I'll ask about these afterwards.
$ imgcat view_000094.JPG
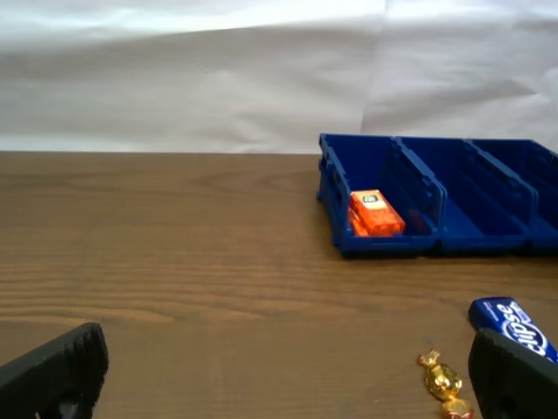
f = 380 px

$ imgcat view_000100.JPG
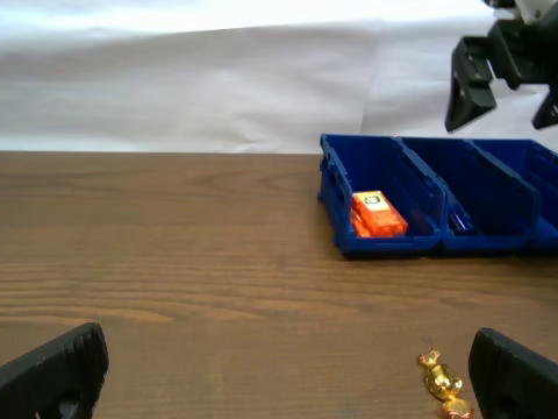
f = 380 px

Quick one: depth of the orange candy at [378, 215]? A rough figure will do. About 39 centimeters.
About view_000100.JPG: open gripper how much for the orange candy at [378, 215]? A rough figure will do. 5 centimeters or so.
